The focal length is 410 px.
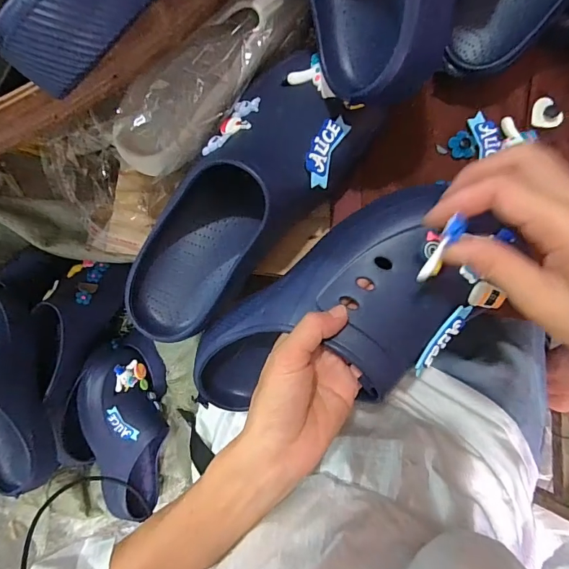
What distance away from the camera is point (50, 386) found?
2.205ft

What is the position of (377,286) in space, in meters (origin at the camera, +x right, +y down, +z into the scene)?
(0.068, 0.001, 0.297)

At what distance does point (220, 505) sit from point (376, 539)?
12.2cm

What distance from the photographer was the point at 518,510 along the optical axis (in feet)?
1.460

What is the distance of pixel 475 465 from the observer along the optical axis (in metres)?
0.427

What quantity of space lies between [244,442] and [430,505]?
0.739 feet

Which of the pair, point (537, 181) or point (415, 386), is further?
point (415, 386)

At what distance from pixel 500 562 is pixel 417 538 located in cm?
5.9

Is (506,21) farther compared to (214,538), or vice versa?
(506,21)

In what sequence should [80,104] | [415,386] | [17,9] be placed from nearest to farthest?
[17,9]
[80,104]
[415,386]

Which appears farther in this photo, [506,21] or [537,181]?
[506,21]

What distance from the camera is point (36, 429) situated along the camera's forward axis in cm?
63.0

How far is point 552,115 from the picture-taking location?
37.3 centimetres

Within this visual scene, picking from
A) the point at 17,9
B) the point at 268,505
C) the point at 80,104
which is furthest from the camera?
the point at 80,104

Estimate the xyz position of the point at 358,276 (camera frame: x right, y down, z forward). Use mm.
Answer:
(55, -6, 300)

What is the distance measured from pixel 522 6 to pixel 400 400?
0.390 meters

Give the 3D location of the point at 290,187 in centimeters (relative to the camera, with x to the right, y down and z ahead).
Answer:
(0.5, -9.0, 37.2)

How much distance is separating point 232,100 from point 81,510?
78.0 centimetres

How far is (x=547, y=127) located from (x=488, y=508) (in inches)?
15.10

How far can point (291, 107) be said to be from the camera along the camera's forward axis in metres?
0.345

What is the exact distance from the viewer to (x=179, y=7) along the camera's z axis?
30.6 centimetres

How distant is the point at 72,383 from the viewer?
0.717m

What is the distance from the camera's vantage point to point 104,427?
660 millimetres
